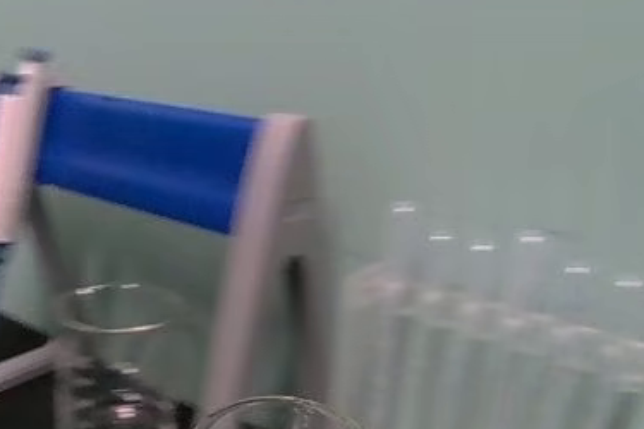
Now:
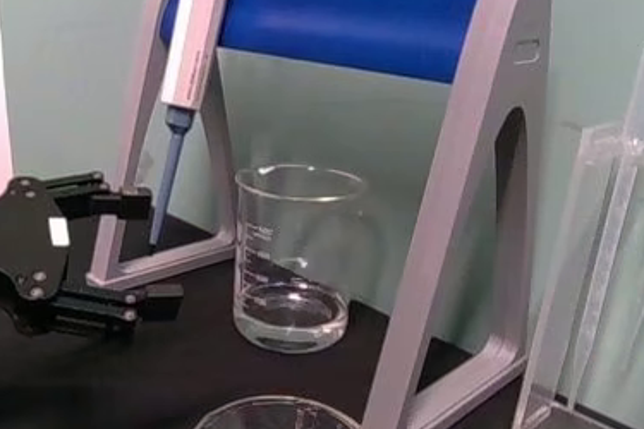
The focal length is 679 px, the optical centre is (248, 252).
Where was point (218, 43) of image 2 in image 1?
[36, 177]
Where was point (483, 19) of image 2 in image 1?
[257, 184]
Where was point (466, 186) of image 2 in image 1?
[251, 332]
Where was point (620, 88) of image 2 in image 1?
[390, 225]
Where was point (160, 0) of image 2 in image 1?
out of view
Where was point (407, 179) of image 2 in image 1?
hidden
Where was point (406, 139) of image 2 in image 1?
[221, 258]
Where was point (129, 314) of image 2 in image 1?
out of view
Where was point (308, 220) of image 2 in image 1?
[124, 349]
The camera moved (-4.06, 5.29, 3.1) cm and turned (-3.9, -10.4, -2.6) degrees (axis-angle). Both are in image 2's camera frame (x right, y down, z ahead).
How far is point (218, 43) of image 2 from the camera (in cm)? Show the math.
Same point in image 1: (36, 177)
Lens distortion: small
Corrected for the turn = (36, 177) rotated by (3.9, 10.4, 2.6) degrees = (168, 127)
Disparity in y = 127 - 43 = 84 px
Pixels from centre = 127 - 252 = -125 px
Depth = (focal length * move down - pixels from centre * move ahead) / disparity = (679 * 5.29 - (-125) * 3.1) / 84 = (3591.91 - (-387.5)) / 84 = 3979.41 / 84 = 47.4 cm
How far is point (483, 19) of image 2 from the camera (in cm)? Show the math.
Same point in image 1: (257, 184)
Lens distortion: small
Corrected for the turn = (257, 184) rotated by (3.9, 10.4, 2.6) degrees = (387, 138)
Disparity in y = 138 - 19 = 119 px
Pixels from centre = 138 - 252 = -114 px
Depth = (focal length * move down - pixels from centre * move ahead) / disparity = (679 * 5.29 - (-114) * 3.1) / 119 = (3591.91 - (-353.4)) / 119 = 3945.31 / 119 = 33.2 cm
